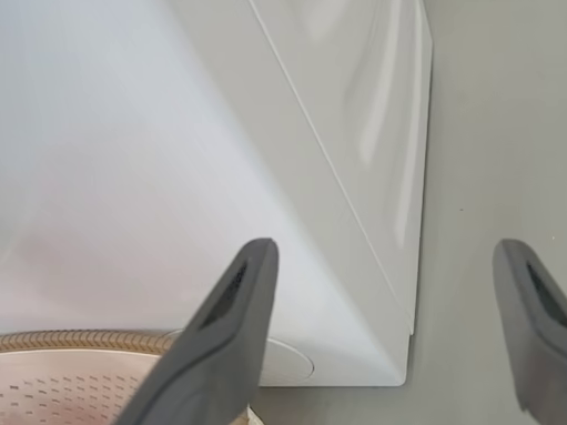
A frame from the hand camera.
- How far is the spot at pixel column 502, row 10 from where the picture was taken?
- Somewhere near 721 mm.
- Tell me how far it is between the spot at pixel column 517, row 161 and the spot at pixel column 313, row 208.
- About 356 mm apart.
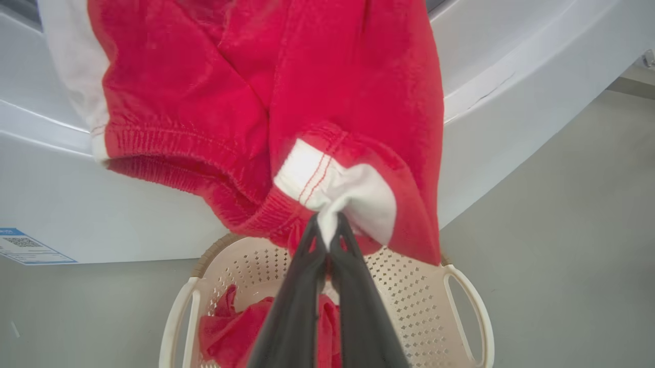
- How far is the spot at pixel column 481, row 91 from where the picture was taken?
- Somewhere near 196 mm.
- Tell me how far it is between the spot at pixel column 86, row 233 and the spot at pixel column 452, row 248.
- About 600 mm apart.
